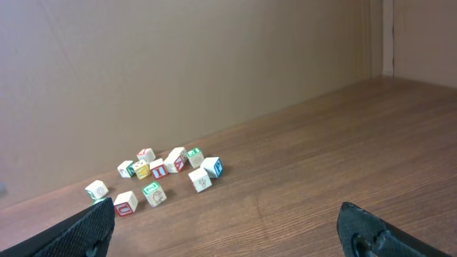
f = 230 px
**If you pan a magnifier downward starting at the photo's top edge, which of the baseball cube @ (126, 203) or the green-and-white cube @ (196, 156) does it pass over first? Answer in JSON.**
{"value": "the green-and-white cube"}

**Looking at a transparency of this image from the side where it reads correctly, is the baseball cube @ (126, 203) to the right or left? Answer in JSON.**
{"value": "left"}

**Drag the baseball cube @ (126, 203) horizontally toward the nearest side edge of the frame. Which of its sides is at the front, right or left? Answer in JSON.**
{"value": "left"}

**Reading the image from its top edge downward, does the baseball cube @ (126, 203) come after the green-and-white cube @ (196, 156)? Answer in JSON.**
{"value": "yes"}

